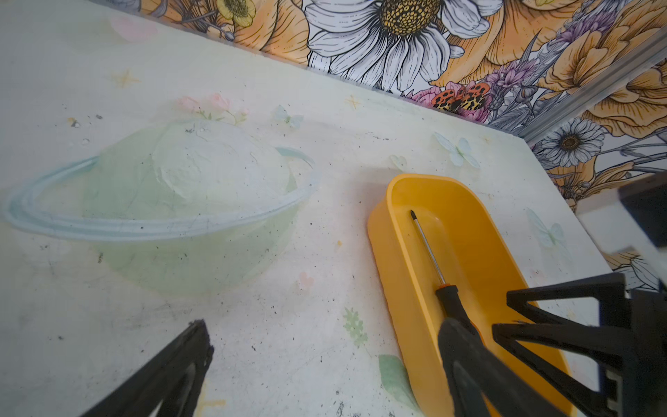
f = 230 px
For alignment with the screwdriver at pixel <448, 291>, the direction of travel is right.
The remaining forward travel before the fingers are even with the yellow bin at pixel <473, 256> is 18.8 cm.
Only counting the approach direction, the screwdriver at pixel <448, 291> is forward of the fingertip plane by 14.2 cm.
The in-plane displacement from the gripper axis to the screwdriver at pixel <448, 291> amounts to 14.4 cm to the right and 12.6 cm down.
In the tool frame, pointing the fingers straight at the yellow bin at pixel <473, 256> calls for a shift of 19.7 cm to the right and 11.5 cm down.
